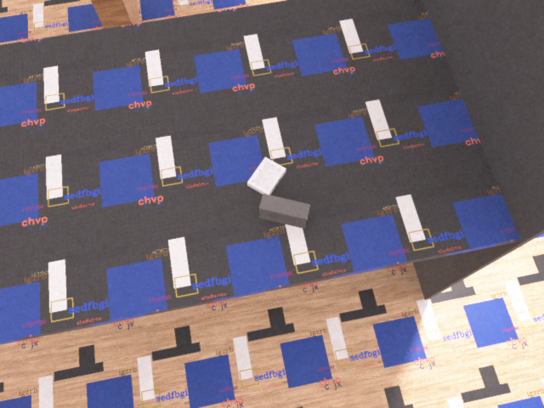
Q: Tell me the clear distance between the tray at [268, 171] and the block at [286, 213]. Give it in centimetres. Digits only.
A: 2
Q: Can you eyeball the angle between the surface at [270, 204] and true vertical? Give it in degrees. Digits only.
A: 90
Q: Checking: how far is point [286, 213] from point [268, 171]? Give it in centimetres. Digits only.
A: 16
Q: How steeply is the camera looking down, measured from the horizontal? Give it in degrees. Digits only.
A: 68
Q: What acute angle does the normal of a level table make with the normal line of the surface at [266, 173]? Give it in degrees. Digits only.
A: 1
